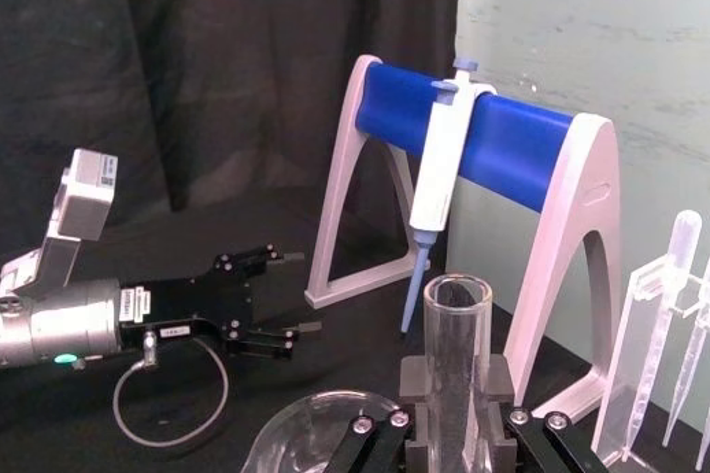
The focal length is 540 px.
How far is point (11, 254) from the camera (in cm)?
72.5
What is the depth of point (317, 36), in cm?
85.6
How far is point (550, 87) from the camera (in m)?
0.851
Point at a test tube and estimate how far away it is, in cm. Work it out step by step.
Position in the image: (458, 300)
Endpoints: (426, 378), (487, 378)
Apparent size = 487 - 426 = 61 px
Actual size ~ 1.6 cm
Depth = focal length * actual size / apparent size = 540 * 1.6 / 61 = 14.2 cm
